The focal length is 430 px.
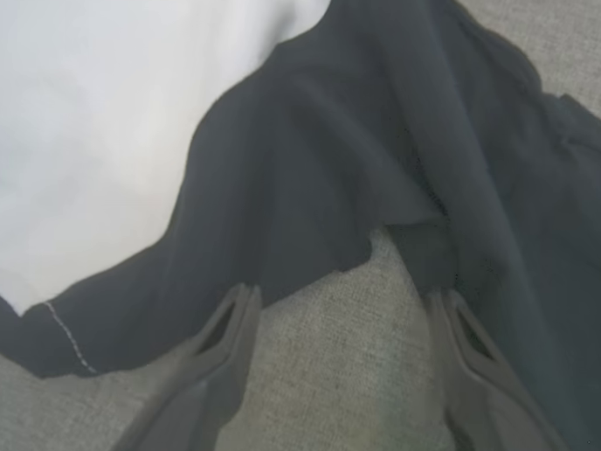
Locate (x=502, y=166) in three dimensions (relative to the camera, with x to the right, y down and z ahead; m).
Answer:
(0.069, -0.020, 0.144)

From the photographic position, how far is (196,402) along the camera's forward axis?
2.93 inches

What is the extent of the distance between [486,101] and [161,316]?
5.14 inches

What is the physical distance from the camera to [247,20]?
0.531ft

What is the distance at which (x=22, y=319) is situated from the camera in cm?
13.8

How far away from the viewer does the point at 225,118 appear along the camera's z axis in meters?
0.14

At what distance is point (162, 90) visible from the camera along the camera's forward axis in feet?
0.54

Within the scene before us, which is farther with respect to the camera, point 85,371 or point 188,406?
point 85,371

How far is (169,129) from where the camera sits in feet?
0.53

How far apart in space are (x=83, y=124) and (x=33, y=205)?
0.113ft

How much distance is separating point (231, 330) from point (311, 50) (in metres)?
0.11

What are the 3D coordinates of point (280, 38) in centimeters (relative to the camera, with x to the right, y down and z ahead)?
(-0.6, -6.7, 16.2)

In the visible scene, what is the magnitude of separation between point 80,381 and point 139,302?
4.2 cm

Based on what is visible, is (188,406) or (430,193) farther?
(430,193)

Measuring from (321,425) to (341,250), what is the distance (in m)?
0.06

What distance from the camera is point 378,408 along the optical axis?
0.14 m

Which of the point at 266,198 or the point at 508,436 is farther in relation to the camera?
the point at 266,198

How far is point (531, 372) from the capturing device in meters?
0.12

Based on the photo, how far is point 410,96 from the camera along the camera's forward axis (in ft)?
0.46

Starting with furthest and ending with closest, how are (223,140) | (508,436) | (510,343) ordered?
(223,140) → (510,343) → (508,436)

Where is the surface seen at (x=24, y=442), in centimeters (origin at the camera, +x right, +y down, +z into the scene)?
(-9.6, 7.5, 14.9)

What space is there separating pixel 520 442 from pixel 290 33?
14.9 cm

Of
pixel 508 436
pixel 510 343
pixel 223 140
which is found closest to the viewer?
pixel 508 436
